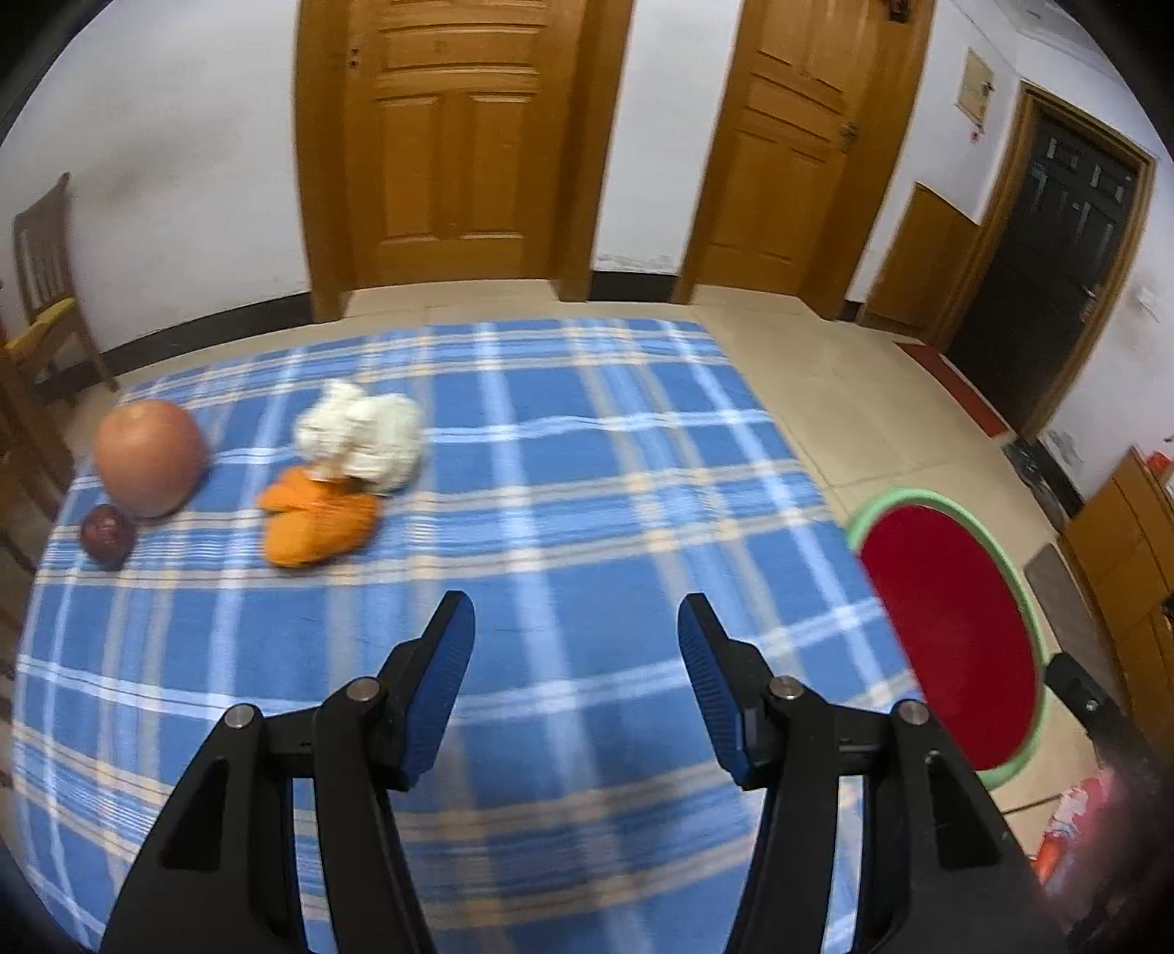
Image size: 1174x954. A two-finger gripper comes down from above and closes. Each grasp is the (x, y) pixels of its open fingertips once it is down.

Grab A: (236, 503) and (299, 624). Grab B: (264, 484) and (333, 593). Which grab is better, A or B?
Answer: B

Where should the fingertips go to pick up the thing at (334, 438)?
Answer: [[289, 462], [435, 449]]

